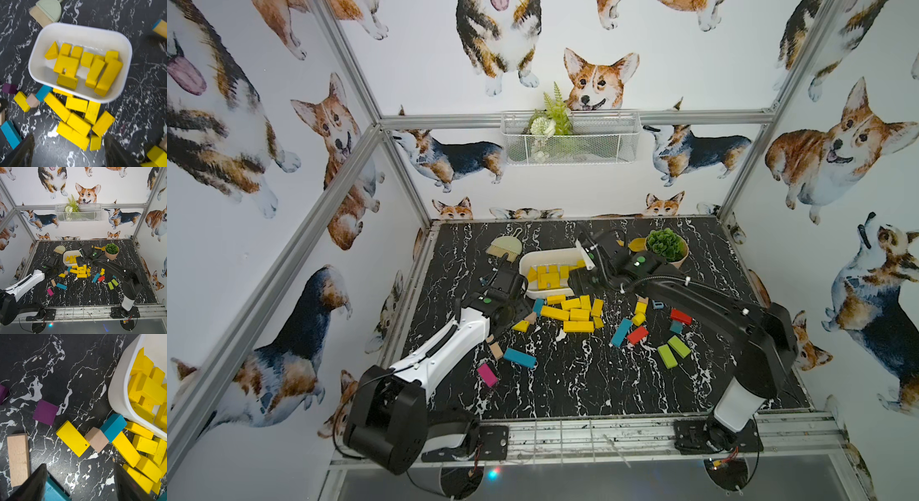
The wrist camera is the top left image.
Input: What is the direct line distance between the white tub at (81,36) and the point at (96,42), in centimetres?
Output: ~4.7 cm
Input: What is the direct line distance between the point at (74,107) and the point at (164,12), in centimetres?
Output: ~36.6 cm
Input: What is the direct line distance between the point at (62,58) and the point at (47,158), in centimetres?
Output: ~27.3 cm
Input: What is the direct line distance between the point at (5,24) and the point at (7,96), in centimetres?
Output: ~28.4 cm
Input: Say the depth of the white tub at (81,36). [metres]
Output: ~0.271 m
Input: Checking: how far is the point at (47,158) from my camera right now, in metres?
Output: ~0.251 m
